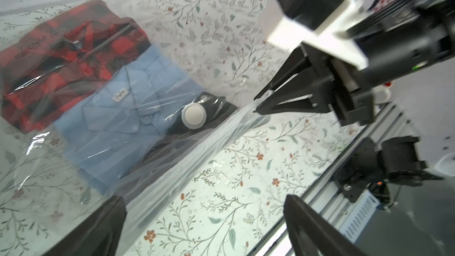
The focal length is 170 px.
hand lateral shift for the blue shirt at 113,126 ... left by 7.9 inches
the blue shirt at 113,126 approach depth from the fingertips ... 9.7 inches
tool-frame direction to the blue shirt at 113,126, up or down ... down
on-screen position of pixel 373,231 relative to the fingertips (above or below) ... below
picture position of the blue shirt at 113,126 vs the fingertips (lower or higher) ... higher
